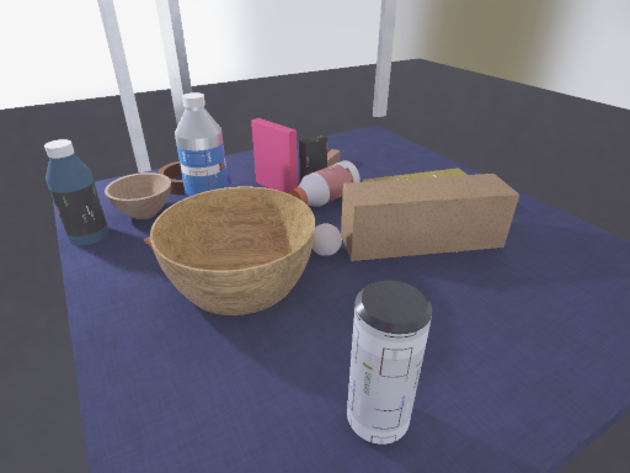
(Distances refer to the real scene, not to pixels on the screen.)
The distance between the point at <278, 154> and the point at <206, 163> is 120 millimeters.
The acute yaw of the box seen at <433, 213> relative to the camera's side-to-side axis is 9°.
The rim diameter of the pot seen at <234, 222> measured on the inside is 180 millimeters.
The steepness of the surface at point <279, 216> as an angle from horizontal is 76°.
